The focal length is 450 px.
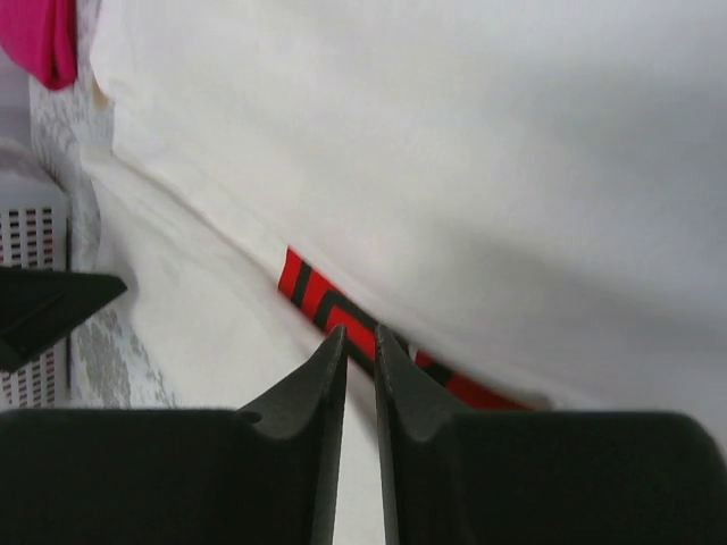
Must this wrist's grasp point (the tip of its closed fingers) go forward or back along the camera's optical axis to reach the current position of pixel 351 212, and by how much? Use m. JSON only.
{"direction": "forward", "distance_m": 0.018}

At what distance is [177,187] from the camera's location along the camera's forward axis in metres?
0.272

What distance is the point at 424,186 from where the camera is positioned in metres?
0.146

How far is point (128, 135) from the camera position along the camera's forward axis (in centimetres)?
31.4

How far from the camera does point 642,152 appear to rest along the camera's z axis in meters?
0.105

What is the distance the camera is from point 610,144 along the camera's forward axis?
11.0cm

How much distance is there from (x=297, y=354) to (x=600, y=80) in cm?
15.1

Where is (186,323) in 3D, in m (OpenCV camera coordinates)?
(-0.112, 0.029, 0.282)

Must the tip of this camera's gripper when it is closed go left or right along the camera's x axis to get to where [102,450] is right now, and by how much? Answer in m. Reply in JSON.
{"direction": "left", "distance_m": 0.018}

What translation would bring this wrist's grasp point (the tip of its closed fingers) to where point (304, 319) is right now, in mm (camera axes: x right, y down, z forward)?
(-25, 0, 49)

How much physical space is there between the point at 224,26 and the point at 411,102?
0.424ft

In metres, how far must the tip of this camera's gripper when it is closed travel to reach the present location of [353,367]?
0.032

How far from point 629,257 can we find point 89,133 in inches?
16.54

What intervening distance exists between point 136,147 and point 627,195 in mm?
306

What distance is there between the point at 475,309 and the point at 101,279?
280mm

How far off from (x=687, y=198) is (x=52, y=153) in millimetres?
553

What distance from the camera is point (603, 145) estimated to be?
111 millimetres

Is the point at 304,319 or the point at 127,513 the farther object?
the point at 304,319

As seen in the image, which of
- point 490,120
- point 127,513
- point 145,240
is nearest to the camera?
point 127,513

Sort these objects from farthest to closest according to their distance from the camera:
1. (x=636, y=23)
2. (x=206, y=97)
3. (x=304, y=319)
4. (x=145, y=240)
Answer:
(x=145, y=240) > (x=206, y=97) > (x=304, y=319) > (x=636, y=23)

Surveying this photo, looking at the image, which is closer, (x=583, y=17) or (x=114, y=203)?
(x=583, y=17)

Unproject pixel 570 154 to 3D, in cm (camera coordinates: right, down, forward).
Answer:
(5.4, -3.2, 11.6)

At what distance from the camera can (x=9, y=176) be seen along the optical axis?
1.307 feet

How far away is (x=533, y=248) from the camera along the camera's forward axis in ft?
0.404

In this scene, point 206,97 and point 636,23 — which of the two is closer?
point 636,23

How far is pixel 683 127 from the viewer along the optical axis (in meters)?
0.099

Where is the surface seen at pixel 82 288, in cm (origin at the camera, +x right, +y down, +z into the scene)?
(-19.3, 0.8, 30.3)
